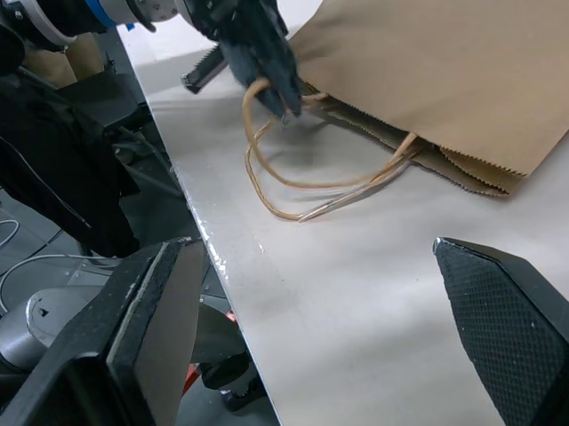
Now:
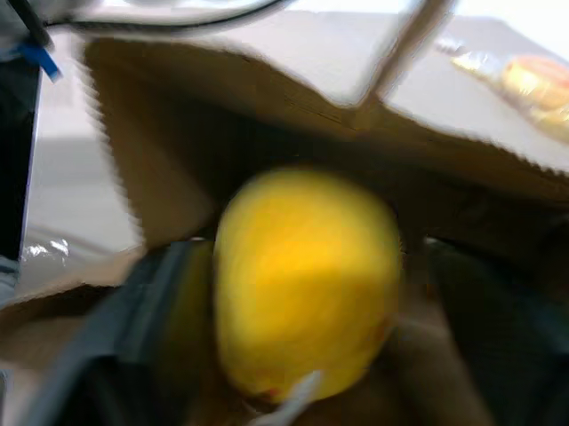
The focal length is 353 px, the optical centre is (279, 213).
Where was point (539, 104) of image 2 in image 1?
out of view
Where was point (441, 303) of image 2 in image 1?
out of view
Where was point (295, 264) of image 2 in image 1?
out of view
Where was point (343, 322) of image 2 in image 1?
out of view
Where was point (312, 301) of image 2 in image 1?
out of view
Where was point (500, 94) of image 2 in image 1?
out of view
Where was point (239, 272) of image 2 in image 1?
out of view
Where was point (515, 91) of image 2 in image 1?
out of view
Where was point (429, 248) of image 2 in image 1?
out of view
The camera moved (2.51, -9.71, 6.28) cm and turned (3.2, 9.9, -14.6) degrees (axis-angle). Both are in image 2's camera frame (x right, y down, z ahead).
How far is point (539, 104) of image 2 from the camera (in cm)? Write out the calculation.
In image 1: out of view, so can't triangulate
Depth by eye ≈ 39.1 cm
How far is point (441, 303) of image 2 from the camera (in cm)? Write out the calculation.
In image 1: out of view, so can't triangulate
Depth by eye ≈ 9.0 cm
